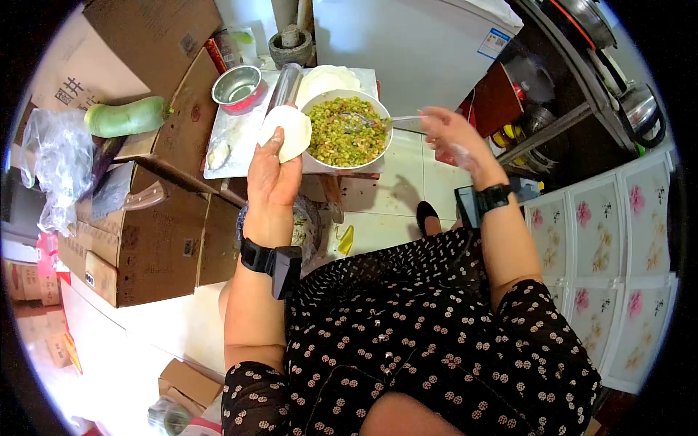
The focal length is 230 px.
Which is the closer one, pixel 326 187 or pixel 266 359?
pixel 266 359

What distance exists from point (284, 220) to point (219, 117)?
385mm

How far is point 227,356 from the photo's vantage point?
0.246 m

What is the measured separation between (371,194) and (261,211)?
0.672m

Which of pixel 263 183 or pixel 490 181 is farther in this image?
pixel 490 181

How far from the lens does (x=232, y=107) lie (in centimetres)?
41.4

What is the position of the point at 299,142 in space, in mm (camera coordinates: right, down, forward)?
(-60, -109, 297)

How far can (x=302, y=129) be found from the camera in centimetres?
29.6

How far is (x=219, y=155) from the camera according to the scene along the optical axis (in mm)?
419

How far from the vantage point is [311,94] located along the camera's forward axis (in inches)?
19.63

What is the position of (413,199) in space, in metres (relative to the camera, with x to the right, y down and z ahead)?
(0.296, -0.088, 0.907)

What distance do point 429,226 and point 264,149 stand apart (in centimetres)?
74.0

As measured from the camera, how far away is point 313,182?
0.619m

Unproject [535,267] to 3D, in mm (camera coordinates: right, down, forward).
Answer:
(286, 69, 236)

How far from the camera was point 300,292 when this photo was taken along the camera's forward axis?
458mm

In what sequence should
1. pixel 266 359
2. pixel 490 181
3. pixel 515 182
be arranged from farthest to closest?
pixel 515 182, pixel 490 181, pixel 266 359

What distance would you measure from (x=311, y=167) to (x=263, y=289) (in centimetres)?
27.3

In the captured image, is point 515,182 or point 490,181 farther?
point 515,182

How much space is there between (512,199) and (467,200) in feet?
0.264

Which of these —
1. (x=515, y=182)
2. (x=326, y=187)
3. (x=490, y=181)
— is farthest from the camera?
(x=515, y=182)

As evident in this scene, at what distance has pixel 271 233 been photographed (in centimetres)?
27.5

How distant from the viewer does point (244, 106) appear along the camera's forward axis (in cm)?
43.2

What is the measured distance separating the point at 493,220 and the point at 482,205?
32 millimetres
